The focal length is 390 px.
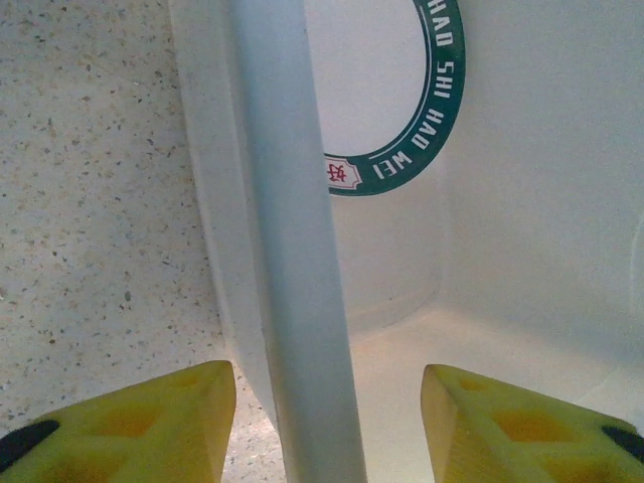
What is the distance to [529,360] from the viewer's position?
0.231 metres

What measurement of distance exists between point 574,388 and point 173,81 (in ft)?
0.903

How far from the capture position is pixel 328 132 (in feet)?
0.800

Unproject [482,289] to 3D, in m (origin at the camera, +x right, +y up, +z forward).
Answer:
(0.115, -0.034, 0.279)

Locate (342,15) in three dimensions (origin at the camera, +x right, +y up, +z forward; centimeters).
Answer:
(1.3, 14.0, 24.2)

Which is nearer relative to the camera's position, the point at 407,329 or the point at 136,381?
the point at 136,381

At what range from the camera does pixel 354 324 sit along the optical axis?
27.4 cm

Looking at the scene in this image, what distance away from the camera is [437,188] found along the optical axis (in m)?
0.290

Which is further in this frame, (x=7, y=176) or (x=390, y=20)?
(x=390, y=20)

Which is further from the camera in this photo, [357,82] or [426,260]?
[426,260]

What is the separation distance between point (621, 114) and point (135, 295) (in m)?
0.279

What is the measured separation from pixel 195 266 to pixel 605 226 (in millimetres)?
234

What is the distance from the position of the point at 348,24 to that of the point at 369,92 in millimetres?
43

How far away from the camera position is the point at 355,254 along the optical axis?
27.0 cm

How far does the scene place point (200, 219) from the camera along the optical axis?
0.756 ft

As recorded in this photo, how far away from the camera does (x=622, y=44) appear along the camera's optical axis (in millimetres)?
200

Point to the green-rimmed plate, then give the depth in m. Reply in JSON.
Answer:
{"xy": [428, 111], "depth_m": 0.266}

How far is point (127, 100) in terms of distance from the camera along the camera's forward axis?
8.24 inches
